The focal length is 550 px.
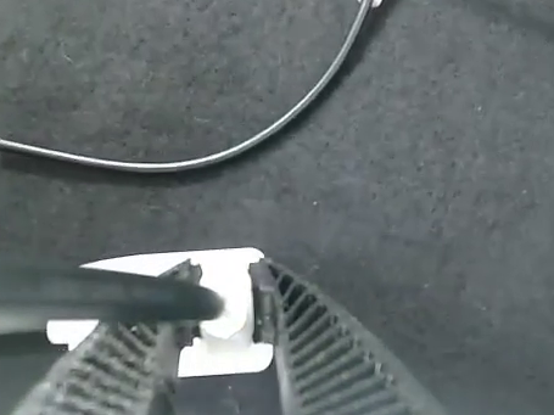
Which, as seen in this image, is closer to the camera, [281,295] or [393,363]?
[393,363]

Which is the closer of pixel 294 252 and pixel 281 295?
pixel 281 295

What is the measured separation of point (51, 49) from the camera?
163 mm

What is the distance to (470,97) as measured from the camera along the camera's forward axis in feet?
0.521

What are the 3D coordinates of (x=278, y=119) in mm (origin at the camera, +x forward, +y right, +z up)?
(158, 0, 25)

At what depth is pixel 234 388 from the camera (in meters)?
0.147

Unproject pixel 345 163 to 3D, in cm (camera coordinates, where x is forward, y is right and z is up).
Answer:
(15.6, 1.9, 1.2)

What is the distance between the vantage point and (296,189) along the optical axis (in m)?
0.155

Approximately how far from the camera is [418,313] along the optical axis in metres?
0.149

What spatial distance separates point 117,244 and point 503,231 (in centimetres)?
10.6

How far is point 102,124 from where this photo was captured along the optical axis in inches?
6.27

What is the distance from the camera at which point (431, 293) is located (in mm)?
150

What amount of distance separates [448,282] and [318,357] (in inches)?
2.55

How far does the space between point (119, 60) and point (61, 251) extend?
5.8cm

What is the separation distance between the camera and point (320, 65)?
0.161 m

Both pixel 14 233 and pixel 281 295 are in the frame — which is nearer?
pixel 281 295

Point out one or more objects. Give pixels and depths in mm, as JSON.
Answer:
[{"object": "white plug", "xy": [233, 319], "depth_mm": 118}]

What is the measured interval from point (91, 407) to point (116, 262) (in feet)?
0.228
